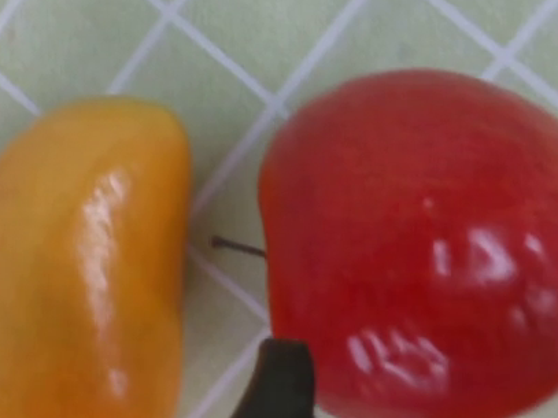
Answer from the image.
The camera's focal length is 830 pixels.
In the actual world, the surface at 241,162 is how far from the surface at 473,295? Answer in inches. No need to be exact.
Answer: 4 inches
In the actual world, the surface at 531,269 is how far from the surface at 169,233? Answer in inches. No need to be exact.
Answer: 4 inches
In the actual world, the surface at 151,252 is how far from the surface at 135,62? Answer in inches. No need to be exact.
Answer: 3 inches
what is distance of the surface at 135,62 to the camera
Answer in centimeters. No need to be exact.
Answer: 24 centimeters
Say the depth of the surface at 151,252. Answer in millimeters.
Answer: 207 millimeters
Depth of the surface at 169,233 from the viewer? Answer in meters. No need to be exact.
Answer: 0.21 meters
